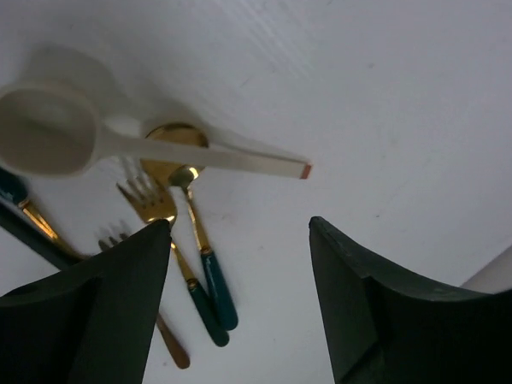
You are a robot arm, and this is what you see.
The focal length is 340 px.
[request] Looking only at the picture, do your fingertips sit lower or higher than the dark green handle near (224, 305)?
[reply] Higher.
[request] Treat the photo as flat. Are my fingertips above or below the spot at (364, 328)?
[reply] Above.
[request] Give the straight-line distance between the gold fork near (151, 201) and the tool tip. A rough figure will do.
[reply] 8cm.
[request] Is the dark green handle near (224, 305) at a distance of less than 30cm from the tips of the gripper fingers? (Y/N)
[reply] Y
